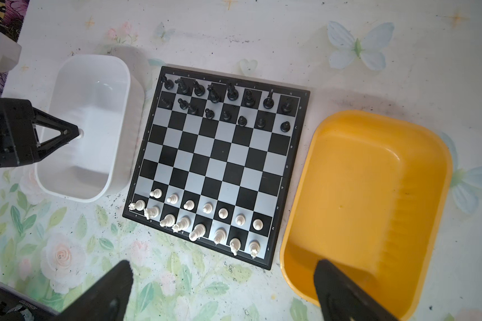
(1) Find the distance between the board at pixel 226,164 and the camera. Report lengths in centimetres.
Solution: The camera is 33.0 centimetres from the board at pixel 226,164.
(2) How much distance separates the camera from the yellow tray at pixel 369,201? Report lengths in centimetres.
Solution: 29.6 centimetres, roughly.
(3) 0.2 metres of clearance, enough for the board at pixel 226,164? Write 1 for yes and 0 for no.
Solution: 0
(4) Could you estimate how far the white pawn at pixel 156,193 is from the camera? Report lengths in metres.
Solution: I'd say 0.339 metres.
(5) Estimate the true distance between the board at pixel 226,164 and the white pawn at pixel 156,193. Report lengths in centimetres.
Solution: Straight line: 13.3 centimetres.
